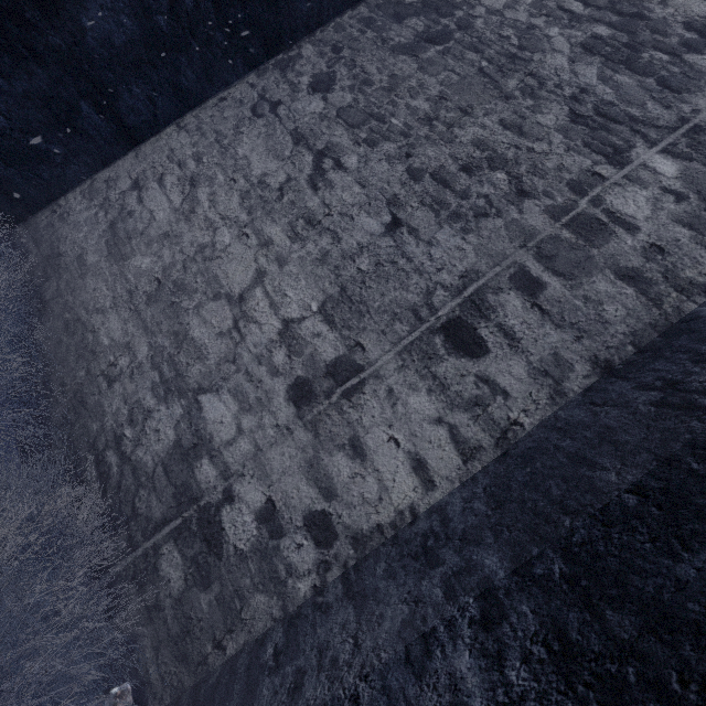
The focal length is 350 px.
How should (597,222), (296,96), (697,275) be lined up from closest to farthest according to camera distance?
(697,275) → (597,222) → (296,96)

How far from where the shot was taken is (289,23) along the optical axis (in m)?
3.11

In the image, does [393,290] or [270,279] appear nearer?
[393,290]

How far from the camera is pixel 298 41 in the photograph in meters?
3.25

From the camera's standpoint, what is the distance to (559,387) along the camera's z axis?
178 cm

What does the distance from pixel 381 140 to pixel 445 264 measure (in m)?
1.18

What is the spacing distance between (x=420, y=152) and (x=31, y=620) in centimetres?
328

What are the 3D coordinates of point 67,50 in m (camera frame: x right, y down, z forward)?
(-2.03, -2.16, 2.51)

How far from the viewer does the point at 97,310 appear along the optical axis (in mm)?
2578

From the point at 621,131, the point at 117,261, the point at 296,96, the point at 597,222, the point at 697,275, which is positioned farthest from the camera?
the point at 296,96

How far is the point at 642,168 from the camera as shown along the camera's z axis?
211 centimetres

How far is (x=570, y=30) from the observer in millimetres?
2621

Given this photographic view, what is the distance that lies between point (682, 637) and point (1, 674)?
2.19m

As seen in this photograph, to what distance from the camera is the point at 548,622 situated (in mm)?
1009

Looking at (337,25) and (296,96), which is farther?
(337,25)

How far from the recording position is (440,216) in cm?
227

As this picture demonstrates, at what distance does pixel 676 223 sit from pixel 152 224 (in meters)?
3.48

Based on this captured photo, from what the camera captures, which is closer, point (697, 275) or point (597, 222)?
point (697, 275)

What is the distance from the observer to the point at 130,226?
282cm

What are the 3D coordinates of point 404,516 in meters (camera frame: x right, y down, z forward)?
(0.25, 0.80, 1.71)

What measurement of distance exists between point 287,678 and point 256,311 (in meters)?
1.83

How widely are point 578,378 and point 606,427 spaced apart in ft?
1.21

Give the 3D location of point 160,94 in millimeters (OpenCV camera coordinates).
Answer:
(-1634, -2196, 2996)
